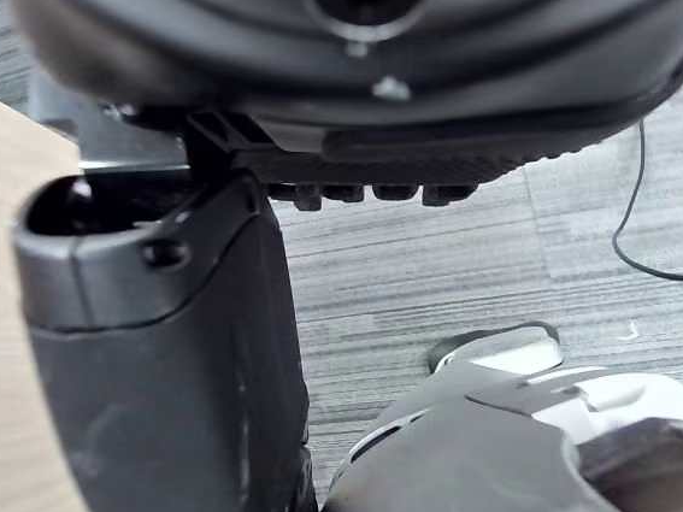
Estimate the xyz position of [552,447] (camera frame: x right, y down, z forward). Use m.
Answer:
(0.061, 0.056, 0.104)

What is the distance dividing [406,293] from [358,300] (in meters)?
0.080

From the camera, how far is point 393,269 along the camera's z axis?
0.600 meters

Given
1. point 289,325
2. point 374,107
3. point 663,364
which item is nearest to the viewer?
point 374,107

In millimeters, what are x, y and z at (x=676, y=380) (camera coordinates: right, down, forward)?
(453, 168, 487)

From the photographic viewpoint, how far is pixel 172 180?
0.060m

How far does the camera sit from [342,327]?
1.974 ft

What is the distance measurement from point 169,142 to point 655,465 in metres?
0.131

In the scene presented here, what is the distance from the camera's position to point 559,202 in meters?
0.559

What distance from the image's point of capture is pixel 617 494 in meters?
0.086

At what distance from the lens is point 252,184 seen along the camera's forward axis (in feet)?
0.229

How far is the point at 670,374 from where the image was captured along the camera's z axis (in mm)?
489

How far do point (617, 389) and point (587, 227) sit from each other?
0.500 metres

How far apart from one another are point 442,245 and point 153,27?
57.4 centimetres

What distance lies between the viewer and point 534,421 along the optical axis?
0.116 meters

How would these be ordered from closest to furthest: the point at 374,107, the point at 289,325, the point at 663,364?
the point at 374,107
the point at 289,325
the point at 663,364

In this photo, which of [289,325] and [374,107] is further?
[289,325]

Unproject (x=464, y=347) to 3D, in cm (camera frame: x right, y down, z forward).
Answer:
(17.7, 13.3, 52.3)

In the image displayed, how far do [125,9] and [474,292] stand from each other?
57.6cm

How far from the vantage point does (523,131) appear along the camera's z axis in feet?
0.204

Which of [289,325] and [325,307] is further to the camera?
[325,307]

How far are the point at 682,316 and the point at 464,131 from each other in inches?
24.94
